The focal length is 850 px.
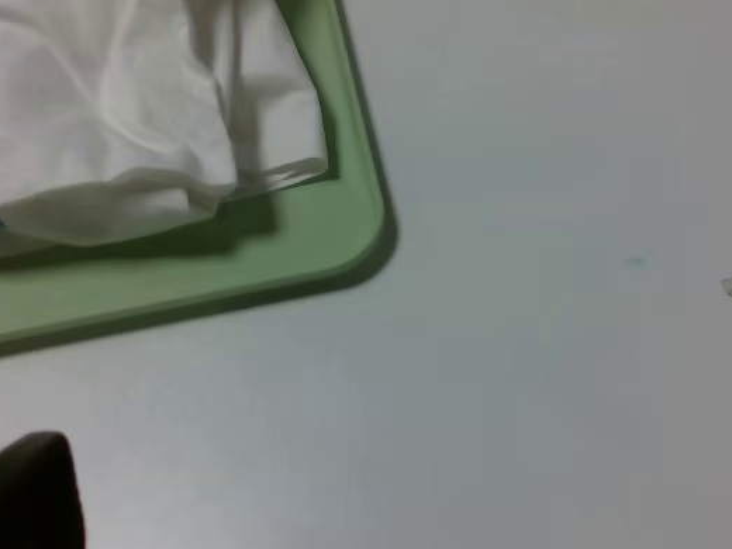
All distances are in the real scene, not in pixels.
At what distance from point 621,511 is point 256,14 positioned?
0.31 metres

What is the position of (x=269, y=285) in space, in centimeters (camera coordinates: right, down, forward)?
(-4.5, 0.5, 40.4)

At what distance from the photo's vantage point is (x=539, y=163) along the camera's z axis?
434 mm

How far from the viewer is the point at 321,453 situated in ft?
1.20

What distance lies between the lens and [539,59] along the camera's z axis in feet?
1.54

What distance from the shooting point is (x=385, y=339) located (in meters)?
0.39

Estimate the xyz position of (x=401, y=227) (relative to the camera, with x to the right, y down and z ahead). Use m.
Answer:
(0.018, -0.023, 0.422)

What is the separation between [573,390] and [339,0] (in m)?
0.28

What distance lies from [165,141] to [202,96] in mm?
31

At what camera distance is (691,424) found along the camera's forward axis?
360mm

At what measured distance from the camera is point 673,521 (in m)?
0.34

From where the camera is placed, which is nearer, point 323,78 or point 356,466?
point 356,466

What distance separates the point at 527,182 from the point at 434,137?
0.06 m

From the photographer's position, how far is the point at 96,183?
39.1cm

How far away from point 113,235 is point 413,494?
18.9 centimetres

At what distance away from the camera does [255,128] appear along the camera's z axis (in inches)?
17.59

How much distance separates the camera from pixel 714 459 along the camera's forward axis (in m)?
0.35

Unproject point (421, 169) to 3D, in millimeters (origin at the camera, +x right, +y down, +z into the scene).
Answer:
(29, -54, 439)

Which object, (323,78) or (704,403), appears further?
(323,78)

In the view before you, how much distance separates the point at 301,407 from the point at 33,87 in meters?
0.20
